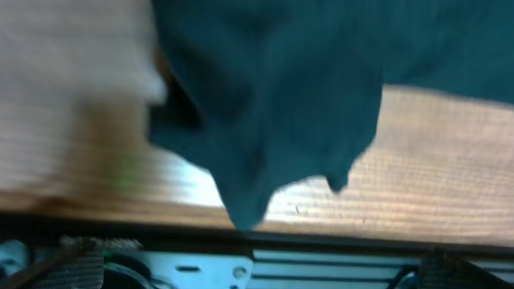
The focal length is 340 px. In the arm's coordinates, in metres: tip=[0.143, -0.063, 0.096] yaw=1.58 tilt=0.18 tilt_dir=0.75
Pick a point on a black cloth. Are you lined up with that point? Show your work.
Black cloth: at (293, 30)
Going straight down, the gripper lands at: (238, 95)
Gap right in the picture ≈ 0.028 m
Gap up in the picture ≈ 0.035 m
Picture right, in the arm's axes = (cos(yaw), sin(yaw)) = (cos(1.58), sin(1.58)) = (-0.009, 1.000)
Picture up, in the arm's axes = (-sin(yaw), cos(yaw)) = (-1.000, -0.009)
Move = gap right × picture right + gap up × picture up = 0.028 × (-0.009, 1.000) + 0.035 × (-1.000, -0.009) = (-0.035, 0.028) m
New position = tip + move = (0.143, -0.063) + (-0.035, 0.028) = (0.108, -0.035) m
Length of the move = √((-0.035)² + 0.028²) = 0.045 m
Lined up (within 0.02 m)? 0.045 ≥ 0.02, so no
